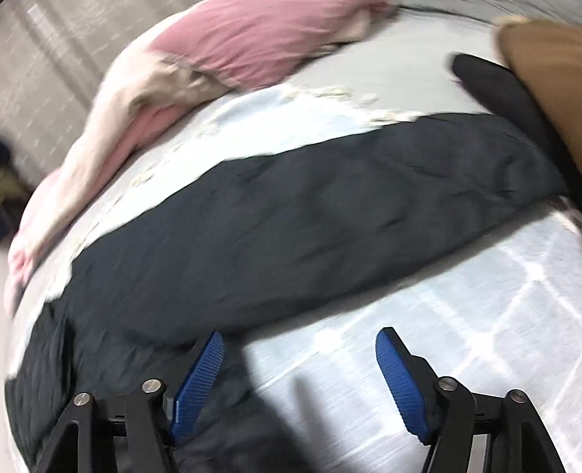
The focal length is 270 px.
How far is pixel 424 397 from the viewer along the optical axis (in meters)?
0.06

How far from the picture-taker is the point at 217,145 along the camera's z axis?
0.44m

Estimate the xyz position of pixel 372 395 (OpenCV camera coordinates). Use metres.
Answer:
(0.051, 0.099, 0.139)

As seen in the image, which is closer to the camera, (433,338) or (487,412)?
(487,412)

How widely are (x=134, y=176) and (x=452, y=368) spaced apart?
0.67 m

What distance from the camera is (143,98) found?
0.54m

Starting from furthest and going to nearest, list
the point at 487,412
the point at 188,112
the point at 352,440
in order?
the point at 188,112 → the point at 352,440 → the point at 487,412

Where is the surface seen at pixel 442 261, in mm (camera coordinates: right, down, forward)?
(114, 17, 176)

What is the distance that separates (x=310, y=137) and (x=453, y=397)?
0.34 metres

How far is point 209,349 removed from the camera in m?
0.10

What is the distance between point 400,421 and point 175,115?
31.64 inches

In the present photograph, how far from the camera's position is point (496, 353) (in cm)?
12.1

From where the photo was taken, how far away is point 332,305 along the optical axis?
0.19 metres

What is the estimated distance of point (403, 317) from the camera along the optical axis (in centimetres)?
16.3

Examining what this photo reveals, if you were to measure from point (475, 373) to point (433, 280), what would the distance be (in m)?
0.07

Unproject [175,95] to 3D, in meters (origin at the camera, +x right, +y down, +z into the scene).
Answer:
(-0.309, -0.384, 0.590)

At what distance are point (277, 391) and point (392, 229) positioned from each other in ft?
0.47

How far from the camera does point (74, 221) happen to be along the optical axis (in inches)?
24.10

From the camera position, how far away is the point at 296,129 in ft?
1.20

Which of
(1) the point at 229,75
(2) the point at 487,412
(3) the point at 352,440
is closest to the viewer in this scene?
(2) the point at 487,412

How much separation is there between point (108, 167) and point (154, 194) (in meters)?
0.36

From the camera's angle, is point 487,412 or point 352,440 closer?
point 487,412

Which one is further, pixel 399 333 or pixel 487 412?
pixel 399 333
